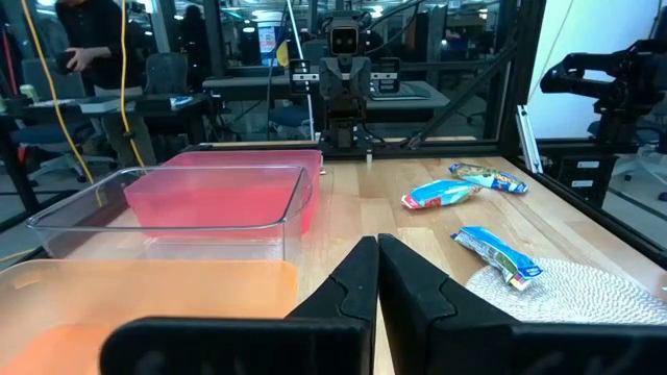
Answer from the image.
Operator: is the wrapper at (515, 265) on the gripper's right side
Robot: Yes
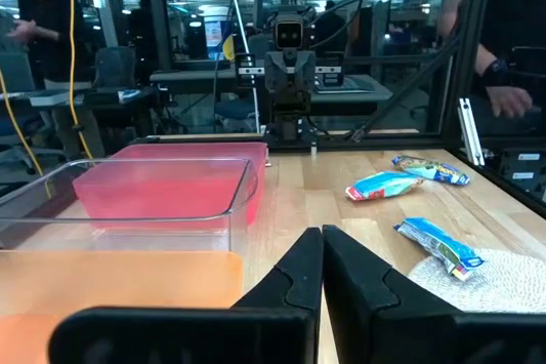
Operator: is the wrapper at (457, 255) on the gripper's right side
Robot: Yes
